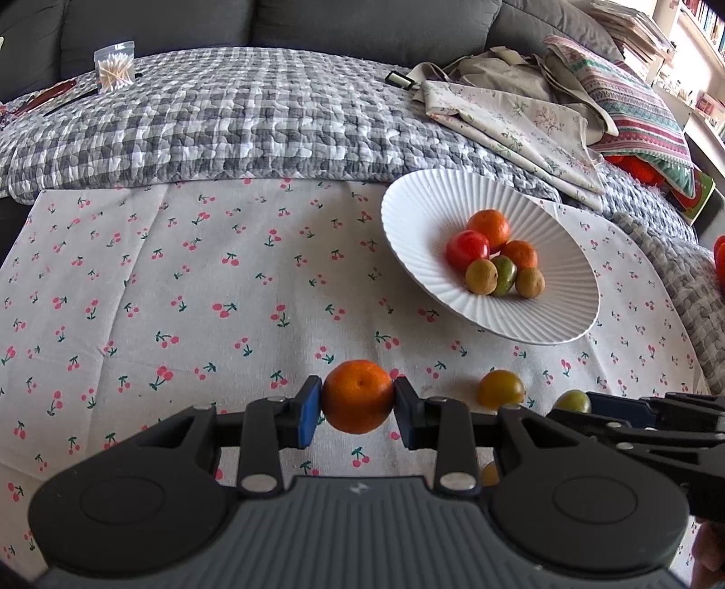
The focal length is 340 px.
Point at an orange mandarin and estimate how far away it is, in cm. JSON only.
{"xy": [357, 395], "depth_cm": 13.4}
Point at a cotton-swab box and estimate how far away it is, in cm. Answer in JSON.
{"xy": [114, 68], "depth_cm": 32.0}
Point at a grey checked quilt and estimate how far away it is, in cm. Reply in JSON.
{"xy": [227, 118], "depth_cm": 30.5}
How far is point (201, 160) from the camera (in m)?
0.298
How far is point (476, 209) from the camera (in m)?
0.326
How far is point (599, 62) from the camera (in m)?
0.446
